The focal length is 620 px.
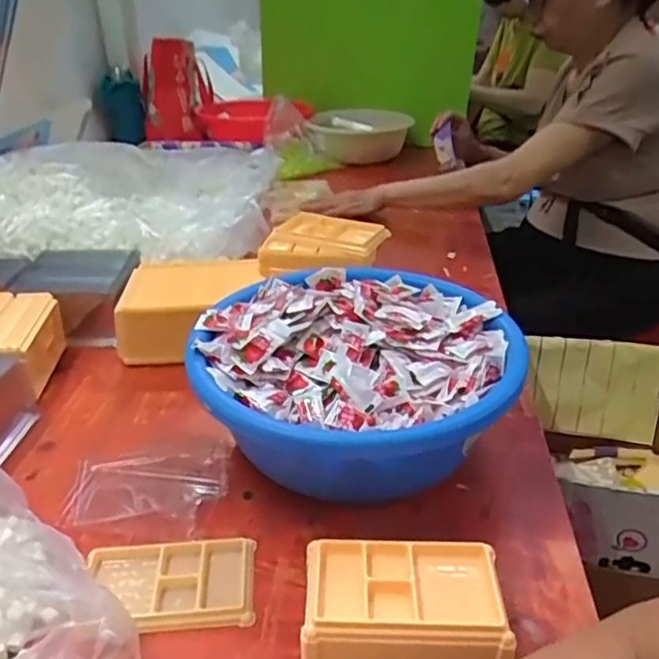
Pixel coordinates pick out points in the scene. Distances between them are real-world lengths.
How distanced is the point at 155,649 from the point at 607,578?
0.616 meters

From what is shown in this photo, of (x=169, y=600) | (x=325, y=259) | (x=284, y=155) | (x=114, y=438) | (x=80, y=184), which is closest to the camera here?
(x=169, y=600)

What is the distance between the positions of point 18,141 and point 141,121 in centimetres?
48.4

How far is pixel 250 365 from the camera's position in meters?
0.581

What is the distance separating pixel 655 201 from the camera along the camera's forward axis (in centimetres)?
113.9

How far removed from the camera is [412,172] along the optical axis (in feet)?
5.232

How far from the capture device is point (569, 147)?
109.2 centimetres

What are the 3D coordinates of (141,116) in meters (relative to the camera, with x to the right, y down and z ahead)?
(-0.468, -0.531, 1.550)

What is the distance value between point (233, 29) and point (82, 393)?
1.954m

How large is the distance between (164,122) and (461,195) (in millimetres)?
827

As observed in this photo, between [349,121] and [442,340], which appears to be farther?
[349,121]

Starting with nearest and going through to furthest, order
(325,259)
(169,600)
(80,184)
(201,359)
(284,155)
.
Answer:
(169,600) → (201,359) → (325,259) → (80,184) → (284,155)

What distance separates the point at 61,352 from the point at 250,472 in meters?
0.338

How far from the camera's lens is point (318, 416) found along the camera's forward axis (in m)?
0.564

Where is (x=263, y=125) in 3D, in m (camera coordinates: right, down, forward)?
(-0.165, -0.510, 1.554)

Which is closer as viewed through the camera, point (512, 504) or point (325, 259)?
point (512, 504)

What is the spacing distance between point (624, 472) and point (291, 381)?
0.730 meters

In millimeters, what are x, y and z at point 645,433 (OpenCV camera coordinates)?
(549, 180, 1079)

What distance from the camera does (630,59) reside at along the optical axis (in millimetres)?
1178

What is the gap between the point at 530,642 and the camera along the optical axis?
0.459 metres

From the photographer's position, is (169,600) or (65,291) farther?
(65,291)

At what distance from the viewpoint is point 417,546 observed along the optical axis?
1.533ft

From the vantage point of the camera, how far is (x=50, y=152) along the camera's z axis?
3.500ft
